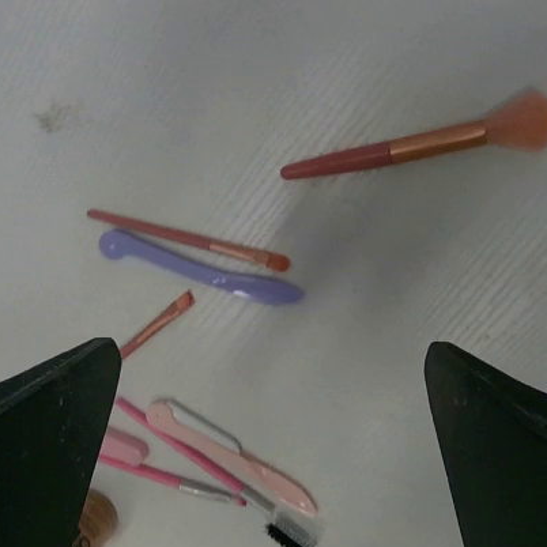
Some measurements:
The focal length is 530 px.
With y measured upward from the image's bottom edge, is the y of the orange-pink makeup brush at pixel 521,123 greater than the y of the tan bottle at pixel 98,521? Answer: Yes
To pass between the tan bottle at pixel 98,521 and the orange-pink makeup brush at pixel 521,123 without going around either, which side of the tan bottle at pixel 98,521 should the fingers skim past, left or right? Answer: Right
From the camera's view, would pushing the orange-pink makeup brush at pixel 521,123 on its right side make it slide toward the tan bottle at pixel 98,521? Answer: Yes
